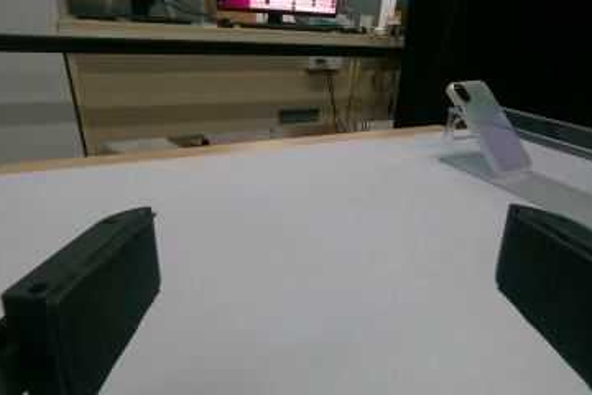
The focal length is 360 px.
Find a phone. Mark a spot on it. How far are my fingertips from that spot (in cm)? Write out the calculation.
Where the fingertips would meet: pixel (320, 221), depth ≈ 11.4 cm
Phone: pixel (469, 94), depth ≈ 48.9 cm
Forward = object depth - fingertip depth = 48.9 - 11.4 = 37.5 cm
Right of the fingertips ≈ 23.8 cm
Down from the fingertips ≈ -14.9 cm
Distance = √(forward² + right² + down²) = √(37.5² + 23.8² + (-14.9)²) = 46.8 cm
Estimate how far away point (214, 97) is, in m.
1.454
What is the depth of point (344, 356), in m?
0.199
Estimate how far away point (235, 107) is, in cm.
151.3
